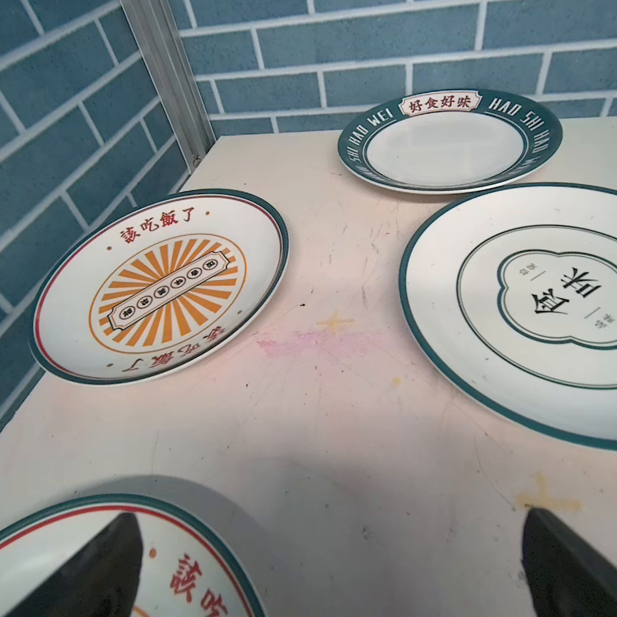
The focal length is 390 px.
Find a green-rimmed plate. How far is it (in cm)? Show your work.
Pixel: (457, 139)
Edge pixels: (338, 145), (562, 137)
Span in pixels = √((562 - 338)² + (145 - 137)²) = 224 px
Actual span ≈ 18.4 cm
Distance from the camera = focal length × actual span / span in pixels = 390 × 18.4 / 224 = 32.0 cm
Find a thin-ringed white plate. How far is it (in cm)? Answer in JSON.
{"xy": [157, 289], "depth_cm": 28.1}
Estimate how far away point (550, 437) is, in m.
0.180
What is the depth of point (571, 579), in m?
0.072
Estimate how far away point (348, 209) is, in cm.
31.7
